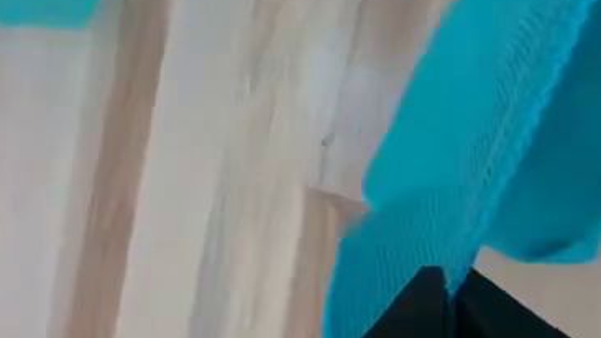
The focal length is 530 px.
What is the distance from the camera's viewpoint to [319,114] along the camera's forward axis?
0.894 ft

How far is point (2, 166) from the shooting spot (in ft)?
1.130

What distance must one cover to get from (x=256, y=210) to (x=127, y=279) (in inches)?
3.71

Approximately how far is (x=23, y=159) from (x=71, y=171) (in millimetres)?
32

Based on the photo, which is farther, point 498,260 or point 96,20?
point 96,20

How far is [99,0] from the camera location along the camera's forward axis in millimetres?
307

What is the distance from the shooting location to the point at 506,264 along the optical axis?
0.812ft

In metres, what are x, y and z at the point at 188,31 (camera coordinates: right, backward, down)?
(-0.056, -0.291, -0.070)

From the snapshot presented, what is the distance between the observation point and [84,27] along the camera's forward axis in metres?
0.312

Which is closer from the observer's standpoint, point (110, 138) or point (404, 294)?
point (404, 294)

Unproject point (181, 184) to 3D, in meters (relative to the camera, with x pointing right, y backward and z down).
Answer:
(-0.063, -0.305, 0.009)

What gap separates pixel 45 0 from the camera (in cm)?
31.8

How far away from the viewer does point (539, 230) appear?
237 millimetres

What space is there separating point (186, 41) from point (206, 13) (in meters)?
0.018

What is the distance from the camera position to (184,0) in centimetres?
29.0

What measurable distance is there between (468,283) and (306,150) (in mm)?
192

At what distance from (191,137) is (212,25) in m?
0.059

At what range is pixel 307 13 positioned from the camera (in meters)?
0.268

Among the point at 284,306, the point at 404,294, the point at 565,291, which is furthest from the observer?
the point at 284,306

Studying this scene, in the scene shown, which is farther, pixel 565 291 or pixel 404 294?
pixel 565 291

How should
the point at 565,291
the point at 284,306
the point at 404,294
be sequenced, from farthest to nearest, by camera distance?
the point at 284,306 > the point at 565,291 > the point at 404,294

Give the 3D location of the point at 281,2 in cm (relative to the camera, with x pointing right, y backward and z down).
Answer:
(-0.8, -27.2, -8.2)

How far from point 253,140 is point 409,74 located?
0.290 feet
